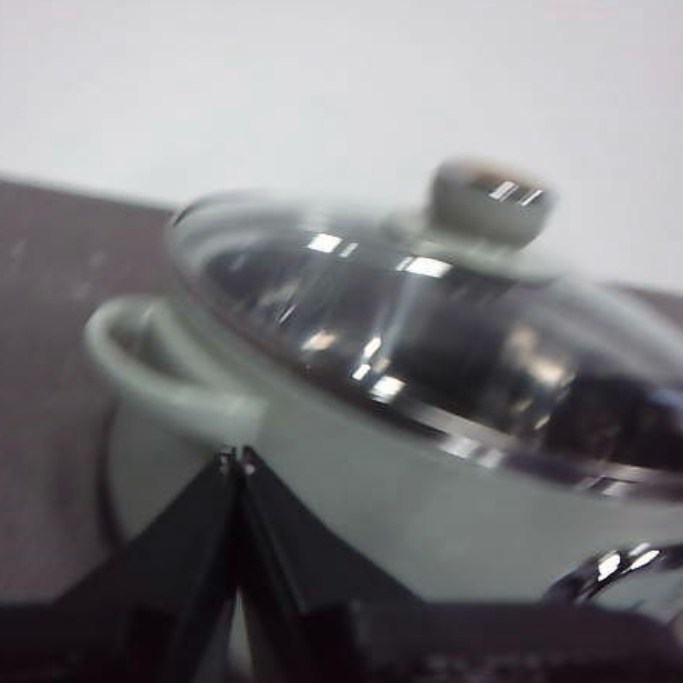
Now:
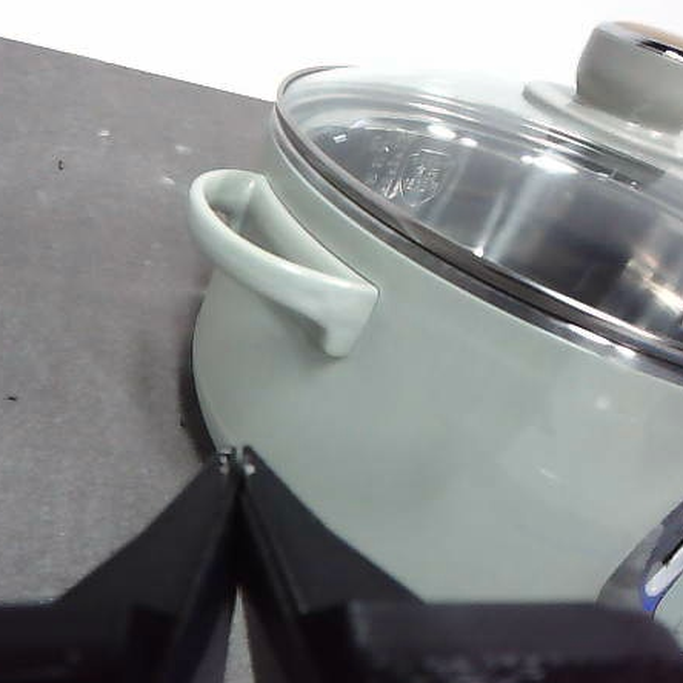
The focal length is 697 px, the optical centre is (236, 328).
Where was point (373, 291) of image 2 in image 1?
[258, 410]
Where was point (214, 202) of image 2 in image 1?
[113, 332]
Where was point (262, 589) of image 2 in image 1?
on the gripper
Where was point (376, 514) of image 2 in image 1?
hidden
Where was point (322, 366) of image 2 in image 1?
hidden
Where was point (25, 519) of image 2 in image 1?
out of view
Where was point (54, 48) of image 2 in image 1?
out of view
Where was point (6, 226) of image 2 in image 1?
out of view
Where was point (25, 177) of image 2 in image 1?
out of view
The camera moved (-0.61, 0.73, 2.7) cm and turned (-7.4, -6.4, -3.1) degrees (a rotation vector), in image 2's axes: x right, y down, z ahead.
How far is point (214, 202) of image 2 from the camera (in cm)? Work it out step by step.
In image 1: (113, 332)
Lens distortion: small
With the camera's turn undone = (113, 332) rotated by (7.4, 6.4, 3.1) degrees = (194, 237)
Disparity in y = 237 - 202 = 35 px
Pixels from centre = 237 - 328 = -91 px
Depth = (focal length * move down - pixels from centre * move ahead) / disparity = (697 * 0.73 - (-91) * 2.7) / 35 = (508.81 - (-245.7)) / 35 = 754.51 / 35 = 21.6 cm
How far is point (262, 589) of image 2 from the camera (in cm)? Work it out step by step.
In image 1: it moves with the camera, so can't triangulate
Estimated depth ~ 9.4 cm
